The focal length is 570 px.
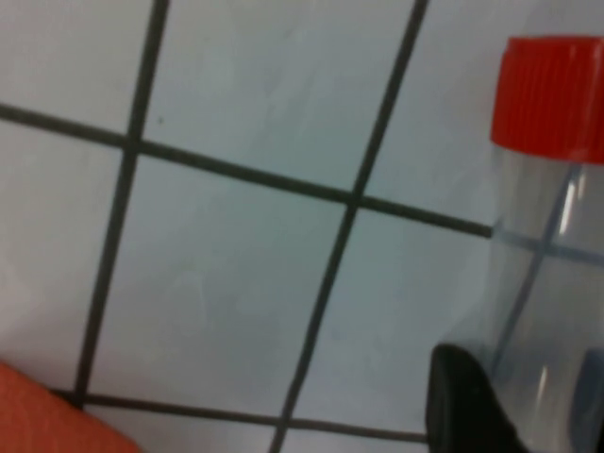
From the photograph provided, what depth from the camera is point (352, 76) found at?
0.336 feet

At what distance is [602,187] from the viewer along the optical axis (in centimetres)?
11.8

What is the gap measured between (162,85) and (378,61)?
0.038 m

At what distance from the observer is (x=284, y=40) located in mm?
97

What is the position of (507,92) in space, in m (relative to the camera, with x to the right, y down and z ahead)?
(0.039, -0.026, 0.106)

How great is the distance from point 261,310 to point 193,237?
0.069 feet

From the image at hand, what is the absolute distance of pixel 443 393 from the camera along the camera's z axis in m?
0.094

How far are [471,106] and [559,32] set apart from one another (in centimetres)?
2.1

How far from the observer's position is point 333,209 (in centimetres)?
11.0

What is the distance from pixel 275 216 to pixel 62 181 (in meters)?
0.037

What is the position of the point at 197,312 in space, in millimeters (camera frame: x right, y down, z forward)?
(-19, 16, 111)

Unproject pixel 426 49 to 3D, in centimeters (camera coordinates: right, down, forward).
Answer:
(2.4, -3.3, 10.4)

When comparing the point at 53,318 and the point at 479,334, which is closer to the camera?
the point at 53,318

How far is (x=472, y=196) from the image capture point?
116 millimetres

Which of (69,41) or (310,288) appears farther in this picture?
(310,288)

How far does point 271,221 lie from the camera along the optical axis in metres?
0.108

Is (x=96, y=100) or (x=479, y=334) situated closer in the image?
(x=96, y=100)

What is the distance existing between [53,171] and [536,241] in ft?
0.314

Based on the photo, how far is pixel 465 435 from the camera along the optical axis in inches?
3.18

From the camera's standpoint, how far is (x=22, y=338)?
0.343 feet

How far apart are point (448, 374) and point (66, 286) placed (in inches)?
2.73
